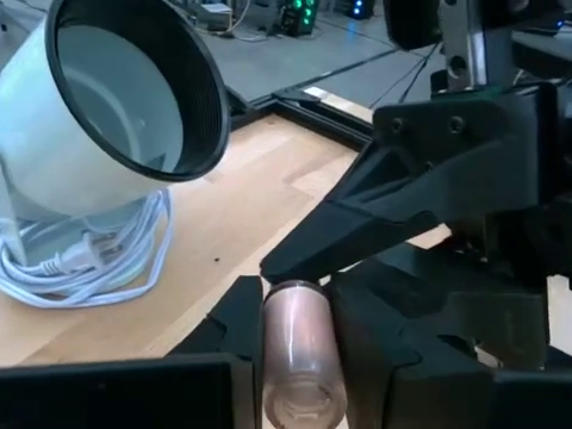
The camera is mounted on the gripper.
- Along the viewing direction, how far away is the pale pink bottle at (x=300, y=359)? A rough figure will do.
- 81 mm
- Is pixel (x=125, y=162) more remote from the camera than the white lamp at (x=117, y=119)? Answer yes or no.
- no
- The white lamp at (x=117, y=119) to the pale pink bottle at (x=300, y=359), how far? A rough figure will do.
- 239 mm
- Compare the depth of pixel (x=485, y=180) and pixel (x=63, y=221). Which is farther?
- pixel (x=63, y=221)
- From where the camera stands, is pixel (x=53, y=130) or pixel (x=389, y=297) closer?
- pixel (x=389, y=297)
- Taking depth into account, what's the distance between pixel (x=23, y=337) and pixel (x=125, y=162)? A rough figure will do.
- 153 mm
